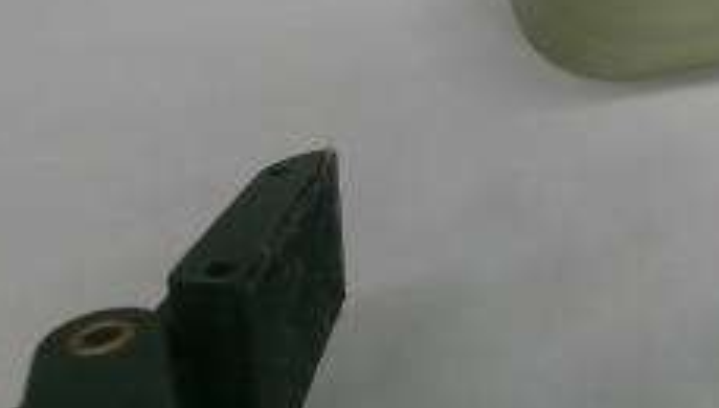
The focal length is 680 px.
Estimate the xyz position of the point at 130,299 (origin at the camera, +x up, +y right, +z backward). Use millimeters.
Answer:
(-17, -41, -135)

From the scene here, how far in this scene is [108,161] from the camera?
0.150 meters

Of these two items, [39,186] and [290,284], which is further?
[39,186]

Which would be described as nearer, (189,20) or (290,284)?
(290,284)

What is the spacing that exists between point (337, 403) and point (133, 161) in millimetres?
67

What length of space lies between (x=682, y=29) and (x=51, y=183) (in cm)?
13.7

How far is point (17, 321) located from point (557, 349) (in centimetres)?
9.7

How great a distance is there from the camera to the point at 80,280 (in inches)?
5.39

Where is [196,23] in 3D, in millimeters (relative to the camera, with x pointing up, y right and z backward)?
(43, -38, -169)

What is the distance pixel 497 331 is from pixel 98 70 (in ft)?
0.347

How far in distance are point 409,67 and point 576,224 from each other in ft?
0.176

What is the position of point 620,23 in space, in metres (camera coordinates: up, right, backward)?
(0.039, 0.056, -0.139)

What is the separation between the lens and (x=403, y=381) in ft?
0.402

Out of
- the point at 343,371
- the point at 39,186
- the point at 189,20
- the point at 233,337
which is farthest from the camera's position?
the point at 189,20

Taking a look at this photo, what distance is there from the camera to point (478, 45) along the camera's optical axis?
0.160 m

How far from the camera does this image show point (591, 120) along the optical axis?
0.148 meters

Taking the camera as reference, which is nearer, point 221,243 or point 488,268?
point 221,243

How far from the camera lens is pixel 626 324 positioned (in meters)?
0.124

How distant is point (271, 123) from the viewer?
0.153m

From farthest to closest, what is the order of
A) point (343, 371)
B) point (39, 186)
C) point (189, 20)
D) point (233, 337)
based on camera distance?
1. point (189, 20)
2. point (39, 186)
3. point (343, 371)
4. point (233, 337)

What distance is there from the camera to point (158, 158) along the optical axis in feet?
0.491

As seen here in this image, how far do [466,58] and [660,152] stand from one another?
0.050 meters

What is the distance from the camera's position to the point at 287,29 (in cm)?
16.6
